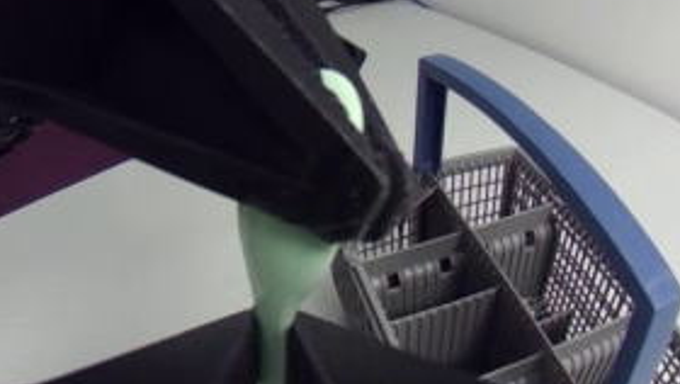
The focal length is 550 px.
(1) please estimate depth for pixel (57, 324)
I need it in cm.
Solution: 44.0 cm
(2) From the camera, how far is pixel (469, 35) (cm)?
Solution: 84.6 cm
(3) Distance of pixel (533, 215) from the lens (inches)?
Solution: 13.5 in
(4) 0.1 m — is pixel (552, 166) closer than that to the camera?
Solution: no
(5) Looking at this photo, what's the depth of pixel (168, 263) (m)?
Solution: 0.497 m
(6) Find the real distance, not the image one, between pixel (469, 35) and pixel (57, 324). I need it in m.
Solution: 0.718 m
